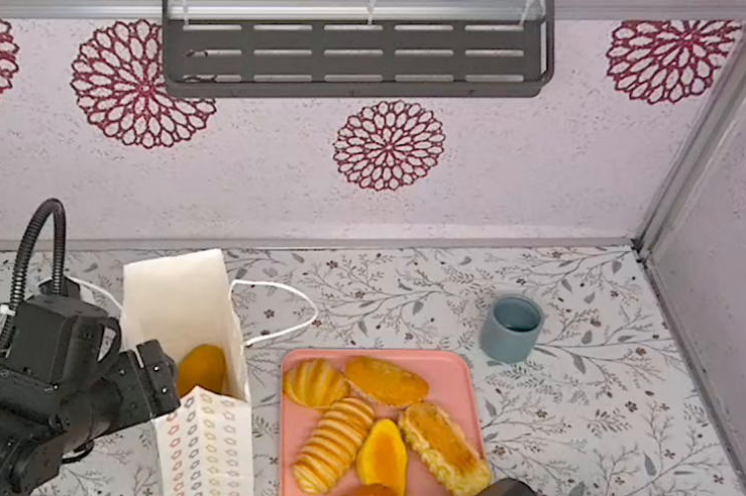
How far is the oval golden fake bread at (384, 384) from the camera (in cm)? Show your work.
Endpoints: (345, 369), (424, 398)
True size ≈ 11.3 cm
Size in pixels = √((424 − 345)² + (398 − 369)²) = 84 px
Focal length ≈ 750 px
Depth = focal length × true size ÷ size in pixels = 750 × 11.3 ÷ 84 = 100.9 cm
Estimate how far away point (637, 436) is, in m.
1.020
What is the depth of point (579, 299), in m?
1.176
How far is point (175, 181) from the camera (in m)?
1.193
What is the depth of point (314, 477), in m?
0.931
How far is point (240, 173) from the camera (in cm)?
118.5
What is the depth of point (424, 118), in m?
1.114
